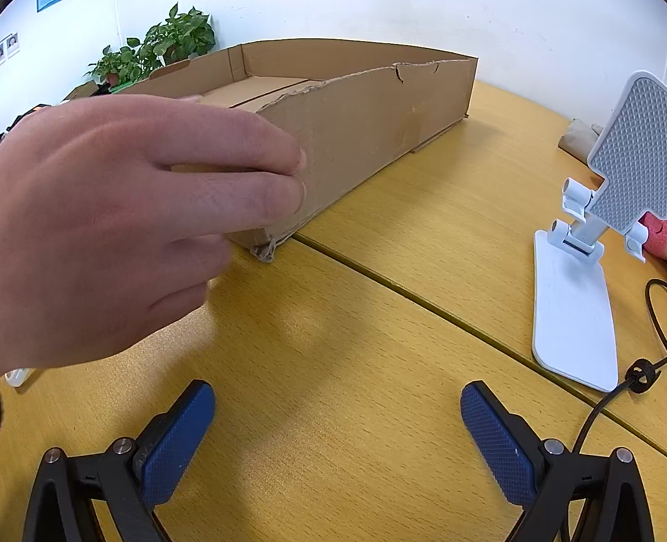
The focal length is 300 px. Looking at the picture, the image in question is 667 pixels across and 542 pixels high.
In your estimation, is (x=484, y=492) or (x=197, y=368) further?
(x=197, y=368)

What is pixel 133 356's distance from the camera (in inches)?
4.66

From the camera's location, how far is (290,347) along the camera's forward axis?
123 millimetres

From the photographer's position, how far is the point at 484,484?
7.9 centimetres

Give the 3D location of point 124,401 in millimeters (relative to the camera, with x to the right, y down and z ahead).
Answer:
(-99, 58, 103)

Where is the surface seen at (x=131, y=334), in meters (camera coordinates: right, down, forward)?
(-0.070, 0.020, 0.083)

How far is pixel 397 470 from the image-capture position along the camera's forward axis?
87mm

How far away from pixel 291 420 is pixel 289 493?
0.029 metres

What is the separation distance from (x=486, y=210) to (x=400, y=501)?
0.616 feet

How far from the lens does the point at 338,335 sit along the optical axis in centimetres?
12.6

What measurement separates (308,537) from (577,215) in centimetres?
19.3

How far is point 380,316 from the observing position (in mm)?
133

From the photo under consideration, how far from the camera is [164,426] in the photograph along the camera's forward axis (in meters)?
0.070

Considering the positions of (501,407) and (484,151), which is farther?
(484,151)

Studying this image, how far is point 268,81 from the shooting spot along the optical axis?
43.3 centimetres

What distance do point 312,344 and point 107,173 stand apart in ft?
0.333

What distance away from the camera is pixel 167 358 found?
0.119 m

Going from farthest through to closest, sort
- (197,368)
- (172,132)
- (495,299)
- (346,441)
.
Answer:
(495,299), (197,368), (346,441), (172,132)

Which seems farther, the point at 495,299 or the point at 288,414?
the point at 495,299

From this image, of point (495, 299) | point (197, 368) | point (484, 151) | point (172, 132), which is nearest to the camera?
point (172, 132)

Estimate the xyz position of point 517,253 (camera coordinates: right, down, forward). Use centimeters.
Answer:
(11.6, -1.3, 16.0)

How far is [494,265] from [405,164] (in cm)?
11.7

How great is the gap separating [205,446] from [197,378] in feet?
0.102
